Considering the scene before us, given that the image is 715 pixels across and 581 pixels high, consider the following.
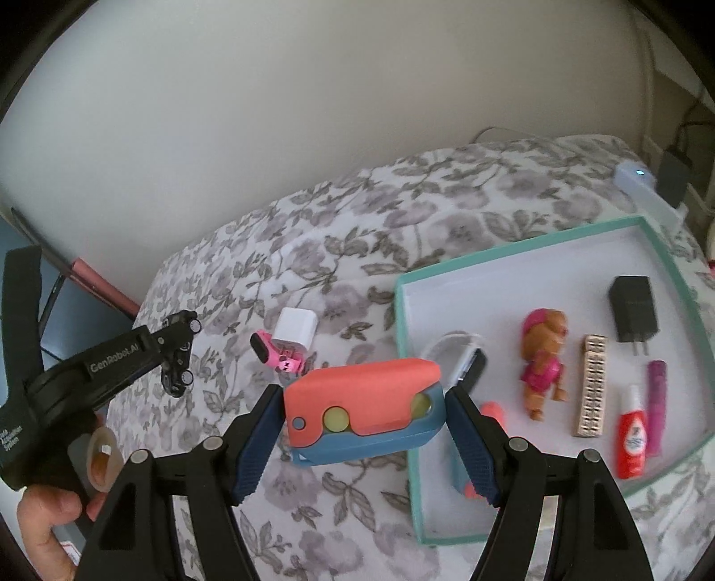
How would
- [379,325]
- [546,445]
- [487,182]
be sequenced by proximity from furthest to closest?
1. [487,182]
2. [379,325]
3. [546,445]

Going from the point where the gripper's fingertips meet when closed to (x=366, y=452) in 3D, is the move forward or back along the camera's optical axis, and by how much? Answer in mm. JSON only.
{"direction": "back", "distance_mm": 23}

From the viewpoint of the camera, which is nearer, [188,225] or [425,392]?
[425,392]

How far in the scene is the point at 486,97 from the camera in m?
0.301

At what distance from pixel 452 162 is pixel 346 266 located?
9.02 inches

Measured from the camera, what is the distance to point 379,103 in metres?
0.352

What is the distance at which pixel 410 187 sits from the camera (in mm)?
360

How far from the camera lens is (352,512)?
196mm

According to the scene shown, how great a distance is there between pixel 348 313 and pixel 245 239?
13.23 inches

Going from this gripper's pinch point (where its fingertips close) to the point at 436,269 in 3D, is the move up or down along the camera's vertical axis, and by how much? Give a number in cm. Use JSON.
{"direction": "up", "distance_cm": 7.9}

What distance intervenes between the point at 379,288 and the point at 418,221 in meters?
0.104

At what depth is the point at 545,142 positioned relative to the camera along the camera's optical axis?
29.4 centimetres

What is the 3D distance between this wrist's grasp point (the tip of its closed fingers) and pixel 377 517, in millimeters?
146

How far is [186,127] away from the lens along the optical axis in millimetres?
391

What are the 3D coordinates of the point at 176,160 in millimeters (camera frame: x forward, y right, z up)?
(463, -441, 367)

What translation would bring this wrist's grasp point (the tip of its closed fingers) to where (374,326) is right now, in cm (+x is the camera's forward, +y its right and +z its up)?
(15.0, 1.1, 2.5)

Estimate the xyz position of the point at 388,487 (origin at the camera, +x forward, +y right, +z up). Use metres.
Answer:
(0.197, 0.022, -0.144)

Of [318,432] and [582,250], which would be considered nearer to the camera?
[318,432]

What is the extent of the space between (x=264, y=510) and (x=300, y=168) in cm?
56.2

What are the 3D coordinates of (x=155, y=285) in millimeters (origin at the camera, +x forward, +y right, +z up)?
(687, -653, 93)

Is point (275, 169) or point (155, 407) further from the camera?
point (275, 169)

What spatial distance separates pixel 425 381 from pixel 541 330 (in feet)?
0.378

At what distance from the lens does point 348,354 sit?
27.8 centimetres

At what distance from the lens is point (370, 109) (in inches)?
14.34

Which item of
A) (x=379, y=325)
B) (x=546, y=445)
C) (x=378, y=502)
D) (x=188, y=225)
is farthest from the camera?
(x=188, y=225)

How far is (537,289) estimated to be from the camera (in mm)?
215

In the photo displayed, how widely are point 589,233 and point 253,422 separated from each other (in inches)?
11.96
